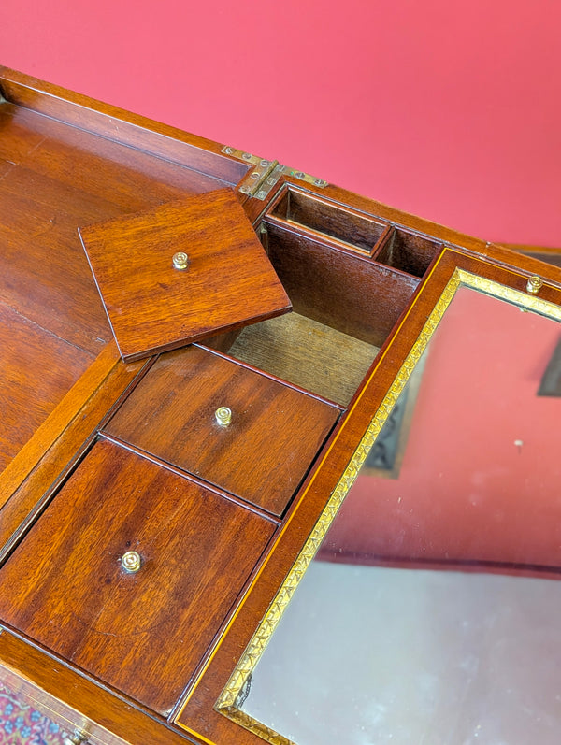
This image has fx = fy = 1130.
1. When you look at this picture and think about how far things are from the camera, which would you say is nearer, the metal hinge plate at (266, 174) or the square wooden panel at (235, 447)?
The square wooden panel.
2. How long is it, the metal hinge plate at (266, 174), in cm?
7.8 cm.
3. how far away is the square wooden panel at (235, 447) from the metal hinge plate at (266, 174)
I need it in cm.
22.5 cm.
